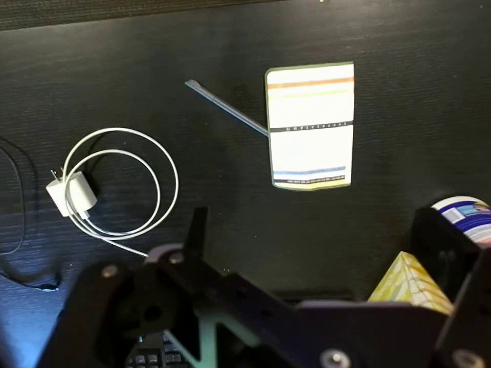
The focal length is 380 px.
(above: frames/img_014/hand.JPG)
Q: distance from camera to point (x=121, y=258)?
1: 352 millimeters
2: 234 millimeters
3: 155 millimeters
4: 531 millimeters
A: 4
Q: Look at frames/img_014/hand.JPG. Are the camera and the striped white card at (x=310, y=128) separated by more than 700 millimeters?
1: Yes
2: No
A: 2
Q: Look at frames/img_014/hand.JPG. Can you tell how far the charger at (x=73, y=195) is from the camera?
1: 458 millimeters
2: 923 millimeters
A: 1
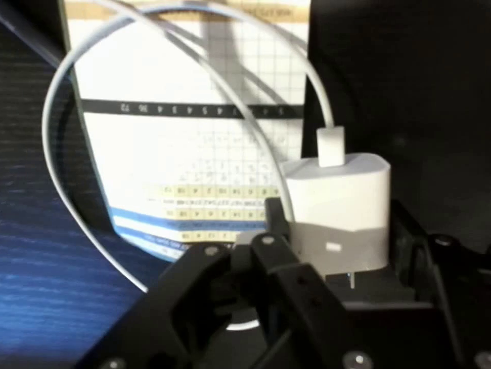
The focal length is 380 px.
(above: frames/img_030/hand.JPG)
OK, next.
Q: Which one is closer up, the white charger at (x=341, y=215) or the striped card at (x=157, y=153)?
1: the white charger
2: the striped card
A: 1
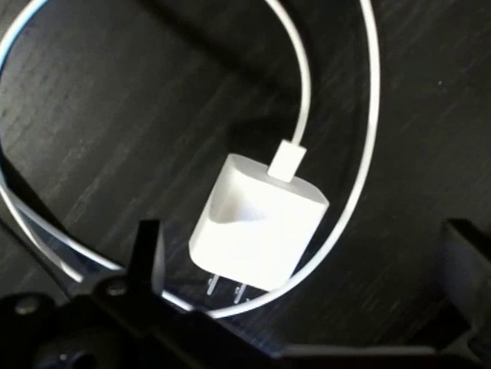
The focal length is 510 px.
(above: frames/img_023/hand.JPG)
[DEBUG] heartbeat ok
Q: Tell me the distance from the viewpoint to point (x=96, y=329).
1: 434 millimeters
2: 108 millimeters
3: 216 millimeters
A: 2
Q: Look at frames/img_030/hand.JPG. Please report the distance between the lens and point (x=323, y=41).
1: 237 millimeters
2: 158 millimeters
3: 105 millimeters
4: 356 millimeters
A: 2
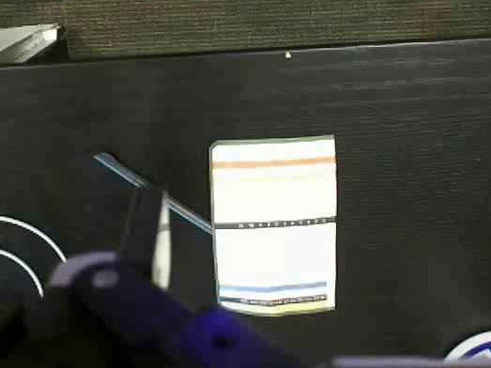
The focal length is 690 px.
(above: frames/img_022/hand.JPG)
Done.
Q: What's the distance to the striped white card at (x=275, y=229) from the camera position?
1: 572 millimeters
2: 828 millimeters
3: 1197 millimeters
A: 1
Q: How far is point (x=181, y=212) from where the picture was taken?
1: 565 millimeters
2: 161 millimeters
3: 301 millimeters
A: 1
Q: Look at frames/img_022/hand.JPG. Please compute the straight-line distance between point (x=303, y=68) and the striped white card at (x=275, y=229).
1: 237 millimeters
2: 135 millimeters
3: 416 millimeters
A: 2
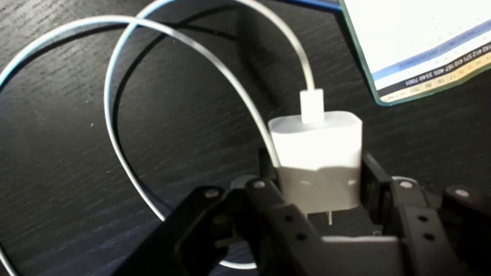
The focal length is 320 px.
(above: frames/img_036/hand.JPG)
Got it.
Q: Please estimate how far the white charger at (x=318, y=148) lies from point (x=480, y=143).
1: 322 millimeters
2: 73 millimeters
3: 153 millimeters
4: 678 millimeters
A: 3
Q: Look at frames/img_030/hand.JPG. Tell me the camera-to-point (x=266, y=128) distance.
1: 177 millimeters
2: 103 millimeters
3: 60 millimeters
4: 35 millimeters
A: 1
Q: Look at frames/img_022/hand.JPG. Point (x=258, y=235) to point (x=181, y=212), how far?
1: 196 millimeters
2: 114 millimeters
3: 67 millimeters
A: 3
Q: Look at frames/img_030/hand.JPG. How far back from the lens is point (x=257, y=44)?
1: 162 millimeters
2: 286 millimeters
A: 1
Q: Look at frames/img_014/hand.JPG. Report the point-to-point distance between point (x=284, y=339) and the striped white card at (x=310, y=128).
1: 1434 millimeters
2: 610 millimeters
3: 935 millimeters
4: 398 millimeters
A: 4
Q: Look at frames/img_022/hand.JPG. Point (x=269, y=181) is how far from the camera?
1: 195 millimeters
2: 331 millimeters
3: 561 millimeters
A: 3
